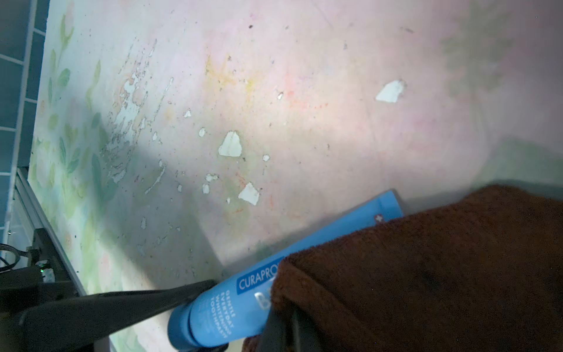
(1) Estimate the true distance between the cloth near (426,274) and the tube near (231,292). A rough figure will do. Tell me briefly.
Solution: ~92 millimetres
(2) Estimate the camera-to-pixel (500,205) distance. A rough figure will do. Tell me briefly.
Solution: About 71 millimetres from the camera.
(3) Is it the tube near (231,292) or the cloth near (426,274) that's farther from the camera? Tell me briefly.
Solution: It's the tube.
